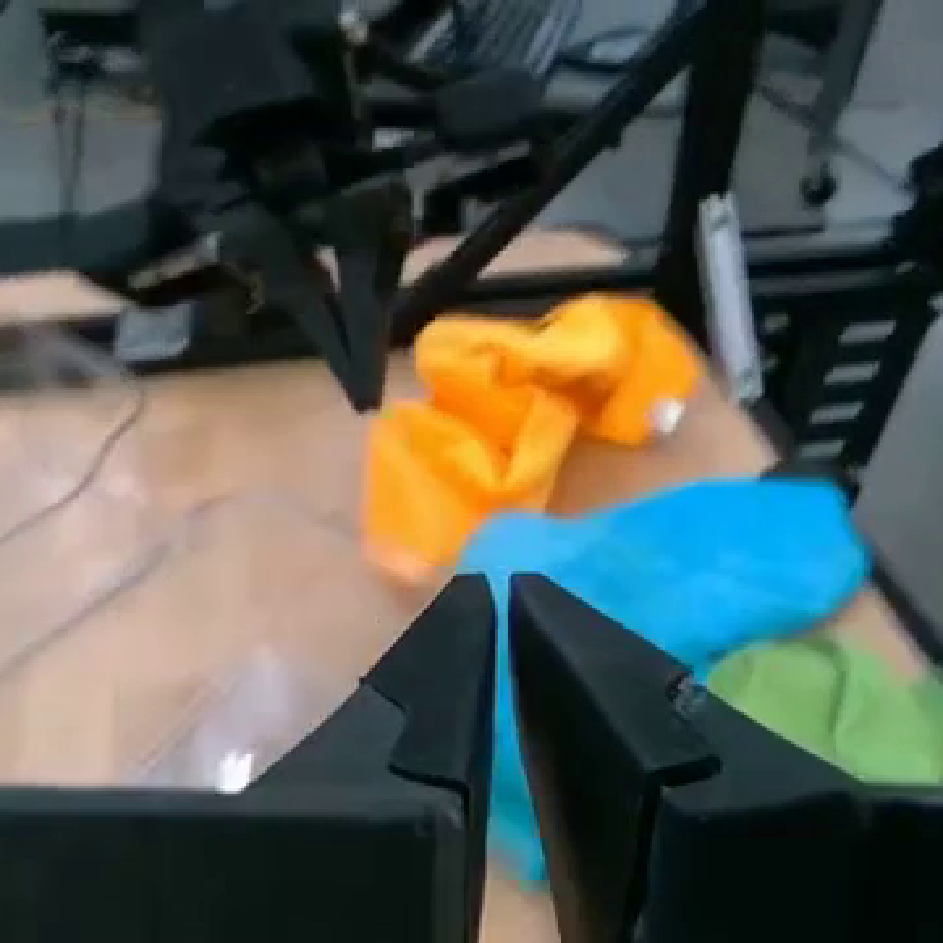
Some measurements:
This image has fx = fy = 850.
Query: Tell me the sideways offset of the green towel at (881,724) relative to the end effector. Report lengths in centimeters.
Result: right: 18.0
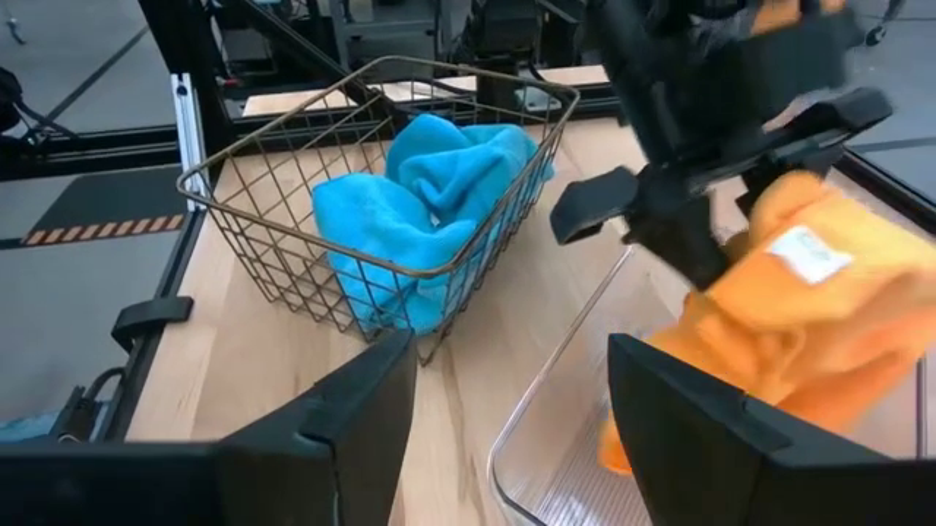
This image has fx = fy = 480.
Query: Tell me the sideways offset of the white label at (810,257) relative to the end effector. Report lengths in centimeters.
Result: right: 12.9
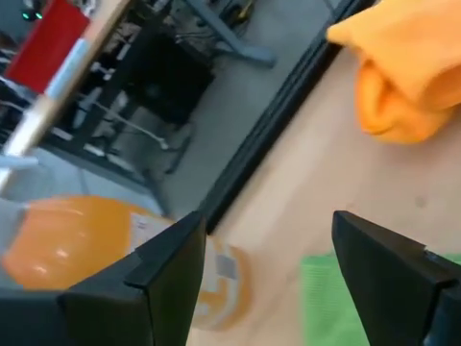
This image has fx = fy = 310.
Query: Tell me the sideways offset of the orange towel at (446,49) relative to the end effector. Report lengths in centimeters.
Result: right: 13.6
